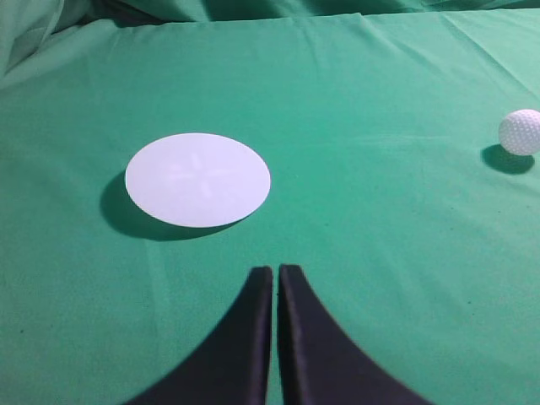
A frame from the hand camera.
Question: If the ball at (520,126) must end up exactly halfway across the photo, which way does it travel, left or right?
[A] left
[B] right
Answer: A

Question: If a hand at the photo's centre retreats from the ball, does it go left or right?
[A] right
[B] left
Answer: B

